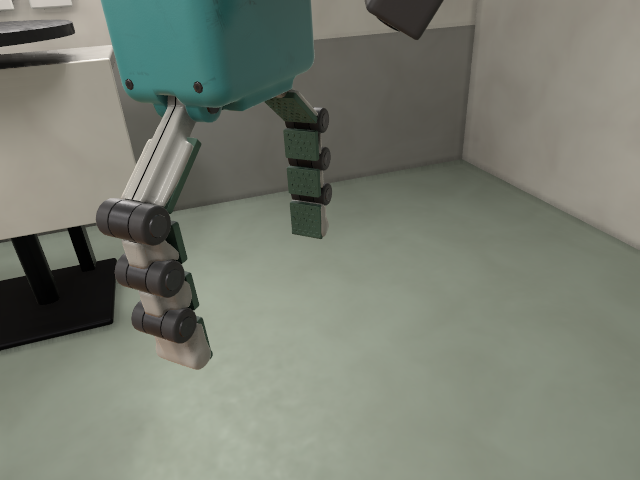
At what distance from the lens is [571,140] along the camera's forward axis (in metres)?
2.488

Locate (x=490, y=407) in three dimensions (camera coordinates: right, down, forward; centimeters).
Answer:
(53.7, 52.7, 148.2)

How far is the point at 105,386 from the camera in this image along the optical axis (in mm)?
1644

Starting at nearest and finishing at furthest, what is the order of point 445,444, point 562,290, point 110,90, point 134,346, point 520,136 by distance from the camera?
point 445,444
point 110,90
point 134,346
point 562,290
point 520,136

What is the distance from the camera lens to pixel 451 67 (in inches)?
121.88

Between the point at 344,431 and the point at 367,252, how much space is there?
107.0cm

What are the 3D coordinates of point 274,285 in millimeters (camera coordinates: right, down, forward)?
(-207, 207, 2138)

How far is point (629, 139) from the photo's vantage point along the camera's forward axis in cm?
217.7

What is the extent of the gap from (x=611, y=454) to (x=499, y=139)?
2.137m

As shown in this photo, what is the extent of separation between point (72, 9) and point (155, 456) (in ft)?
6.894

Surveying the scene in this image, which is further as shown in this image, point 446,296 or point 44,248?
point 44,248

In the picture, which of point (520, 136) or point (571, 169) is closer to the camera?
point (571, 169)

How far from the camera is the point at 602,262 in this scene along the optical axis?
2167 mm

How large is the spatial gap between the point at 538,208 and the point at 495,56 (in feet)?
3.248

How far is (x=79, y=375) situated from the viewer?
1.698 metres

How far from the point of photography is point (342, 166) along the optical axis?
3152 millimetres

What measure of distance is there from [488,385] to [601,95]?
158.8 centimetres

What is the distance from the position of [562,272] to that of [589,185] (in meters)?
0.620

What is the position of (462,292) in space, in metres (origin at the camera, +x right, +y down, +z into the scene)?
(0.611, 0.225, 2.019)

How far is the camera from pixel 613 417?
1426 mm

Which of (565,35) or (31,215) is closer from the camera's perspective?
(31,215)

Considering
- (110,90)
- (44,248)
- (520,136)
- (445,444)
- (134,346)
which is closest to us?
(445,444)

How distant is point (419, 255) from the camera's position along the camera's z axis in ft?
7.553
